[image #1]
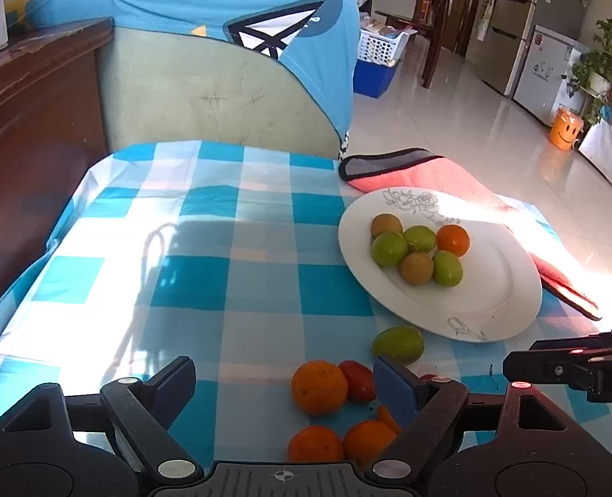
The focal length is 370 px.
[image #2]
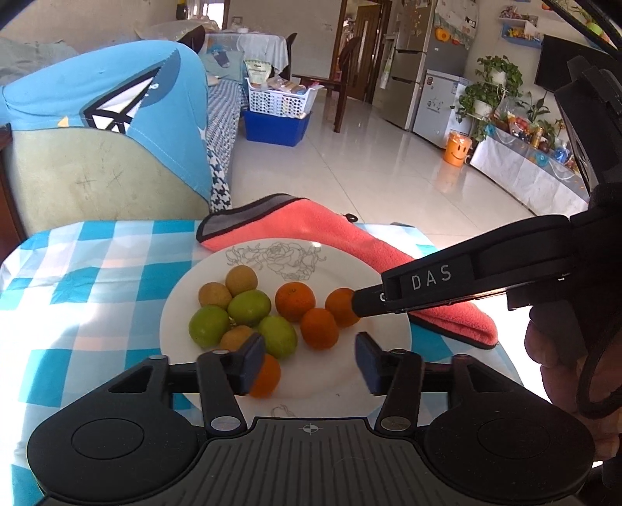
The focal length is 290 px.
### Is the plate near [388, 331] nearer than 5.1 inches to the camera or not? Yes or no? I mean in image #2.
no

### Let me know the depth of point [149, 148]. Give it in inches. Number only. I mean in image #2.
11.2

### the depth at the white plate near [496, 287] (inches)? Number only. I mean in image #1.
12.1

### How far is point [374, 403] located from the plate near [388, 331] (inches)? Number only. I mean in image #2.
2.7

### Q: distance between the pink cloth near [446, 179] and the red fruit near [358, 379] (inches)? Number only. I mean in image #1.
11.6

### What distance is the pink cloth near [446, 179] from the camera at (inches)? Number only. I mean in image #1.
16.4

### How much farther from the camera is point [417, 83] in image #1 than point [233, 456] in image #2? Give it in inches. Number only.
83.7

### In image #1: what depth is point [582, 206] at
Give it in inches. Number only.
53.1

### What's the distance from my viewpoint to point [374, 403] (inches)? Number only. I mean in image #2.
7.0

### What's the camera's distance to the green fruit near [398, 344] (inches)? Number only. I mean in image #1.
9.1

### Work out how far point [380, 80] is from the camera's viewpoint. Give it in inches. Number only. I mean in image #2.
119.5

